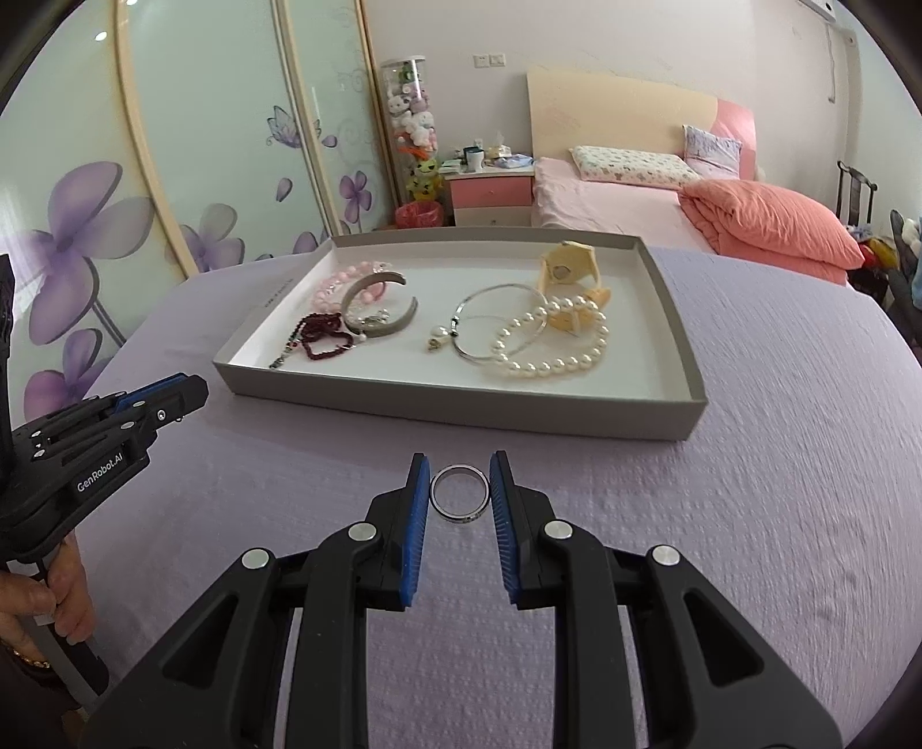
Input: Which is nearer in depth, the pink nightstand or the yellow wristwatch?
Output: yellow wristwatch
